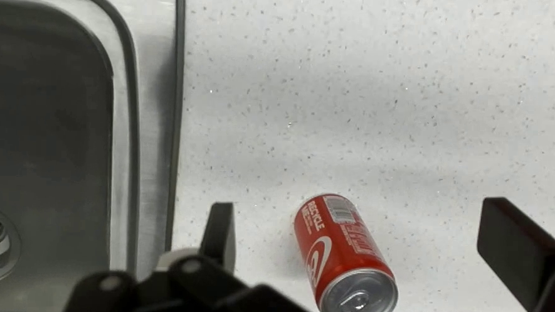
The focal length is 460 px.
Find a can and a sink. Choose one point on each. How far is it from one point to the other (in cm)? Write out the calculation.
Can: pixel (333, 240), depth ≈ 33.2 cm
Sink: pixel (22, 107), depth ≈ 44.9 cm
Offset across the image ≈ 30.8 cm
Depth offset = 44.9 - 33.2 = 11.7 cm
Total distance = √(offset across the image² + depth offset²) = √(30.8² + 11.7²) = 32.9 cm
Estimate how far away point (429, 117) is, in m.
0.373
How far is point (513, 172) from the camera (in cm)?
40.6
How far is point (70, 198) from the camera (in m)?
0.493
